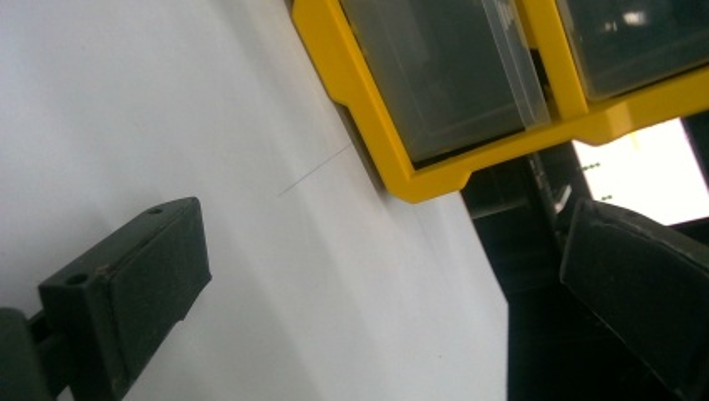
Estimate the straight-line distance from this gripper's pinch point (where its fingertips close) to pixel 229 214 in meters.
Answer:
0.053

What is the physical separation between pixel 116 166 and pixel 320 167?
0.098 meters

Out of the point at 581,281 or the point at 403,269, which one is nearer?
the point at 581,281

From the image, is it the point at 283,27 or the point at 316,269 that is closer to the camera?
the point at 316,269

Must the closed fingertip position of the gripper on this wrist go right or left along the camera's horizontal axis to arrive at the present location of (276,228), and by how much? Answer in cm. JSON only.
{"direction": "left", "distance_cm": 3.9}

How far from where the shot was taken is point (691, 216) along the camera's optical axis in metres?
1.506

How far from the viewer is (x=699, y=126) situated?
1466mm

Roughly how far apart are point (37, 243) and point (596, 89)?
0.711ft

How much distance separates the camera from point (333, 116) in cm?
21.1

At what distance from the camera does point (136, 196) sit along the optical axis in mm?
100

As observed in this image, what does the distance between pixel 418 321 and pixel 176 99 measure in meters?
0.183

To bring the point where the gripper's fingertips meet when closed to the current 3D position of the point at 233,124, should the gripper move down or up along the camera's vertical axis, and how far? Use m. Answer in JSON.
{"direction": "up", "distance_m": 0.036}

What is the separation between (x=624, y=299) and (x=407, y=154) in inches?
6.18

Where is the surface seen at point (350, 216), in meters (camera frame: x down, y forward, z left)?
(0.009, 0.194, 0.002)

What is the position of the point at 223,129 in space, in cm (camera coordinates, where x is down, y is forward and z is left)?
(-2.6, 13.5, 4.8)

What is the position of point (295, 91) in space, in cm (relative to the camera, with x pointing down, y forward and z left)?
(-5.5, 18.3, 2.9)

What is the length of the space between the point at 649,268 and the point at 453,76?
0.151 meters

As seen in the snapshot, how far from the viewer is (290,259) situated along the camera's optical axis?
0.477 ft

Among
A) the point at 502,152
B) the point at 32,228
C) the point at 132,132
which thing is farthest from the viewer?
the point at 502,152

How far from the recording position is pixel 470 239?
40.3cm

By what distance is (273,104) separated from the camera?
0.165 meters

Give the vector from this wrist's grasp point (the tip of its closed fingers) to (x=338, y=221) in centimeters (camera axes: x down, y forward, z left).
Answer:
(0.4, 7.1, 1.6)

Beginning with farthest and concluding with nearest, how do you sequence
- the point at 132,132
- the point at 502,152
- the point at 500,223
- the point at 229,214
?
the point at 500,223
the point at 502,152
the point at 229,214
the point at 132,132

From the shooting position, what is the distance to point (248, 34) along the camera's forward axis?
0.164m

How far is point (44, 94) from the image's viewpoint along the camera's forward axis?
87 millimetres

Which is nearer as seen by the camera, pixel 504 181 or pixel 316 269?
pixel 316 269

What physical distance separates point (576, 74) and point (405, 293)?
147mm
